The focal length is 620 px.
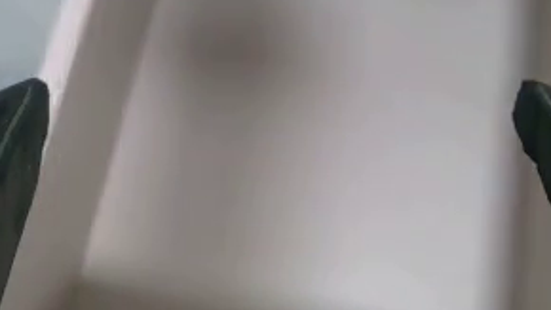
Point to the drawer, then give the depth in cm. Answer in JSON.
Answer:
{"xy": [82, 75], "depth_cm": 39.4}

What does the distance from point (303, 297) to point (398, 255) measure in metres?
0.081

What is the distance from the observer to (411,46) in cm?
53.8

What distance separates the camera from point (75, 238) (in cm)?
46.0

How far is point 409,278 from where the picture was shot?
49.4cm

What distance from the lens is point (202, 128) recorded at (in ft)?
1.689

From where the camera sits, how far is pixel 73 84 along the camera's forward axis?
378 millimetres

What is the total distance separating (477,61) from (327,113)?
0.136 meters

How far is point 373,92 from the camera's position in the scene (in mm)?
528

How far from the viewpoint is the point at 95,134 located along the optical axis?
1.480 feet

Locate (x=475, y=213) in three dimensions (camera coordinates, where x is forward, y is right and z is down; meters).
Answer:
(0.505, 0.157, 0.046)

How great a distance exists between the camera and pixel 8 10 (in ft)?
1.765

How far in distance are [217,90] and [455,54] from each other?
0.205 meters

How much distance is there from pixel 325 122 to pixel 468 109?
11.9 cm

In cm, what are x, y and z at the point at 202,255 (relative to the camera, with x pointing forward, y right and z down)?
(49.4, -5.8, 7.8)
